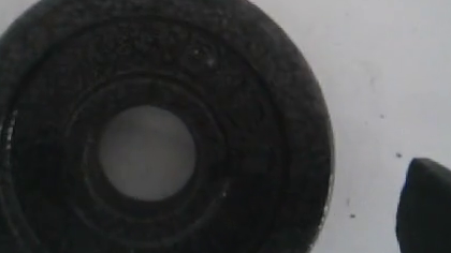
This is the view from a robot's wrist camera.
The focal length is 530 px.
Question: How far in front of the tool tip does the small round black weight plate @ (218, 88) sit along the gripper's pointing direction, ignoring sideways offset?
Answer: 20 millimeters or so.

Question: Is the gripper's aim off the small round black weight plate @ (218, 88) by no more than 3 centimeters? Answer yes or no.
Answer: Yes

